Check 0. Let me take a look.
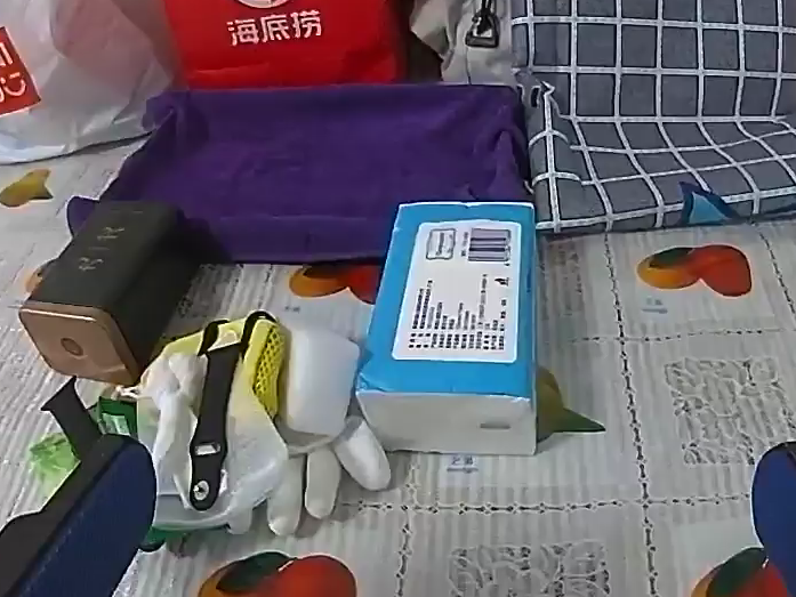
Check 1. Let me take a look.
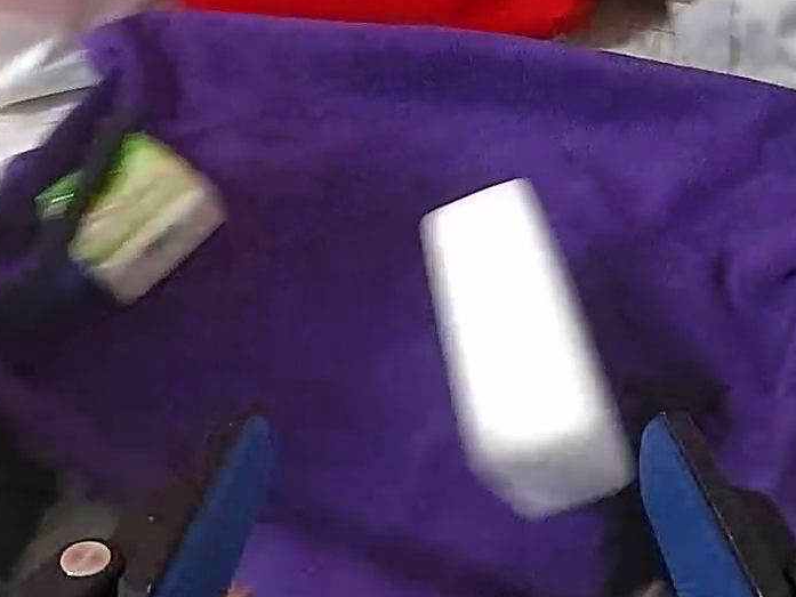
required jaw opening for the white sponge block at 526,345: 0.04 m
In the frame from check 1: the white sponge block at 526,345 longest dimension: 0.09 m
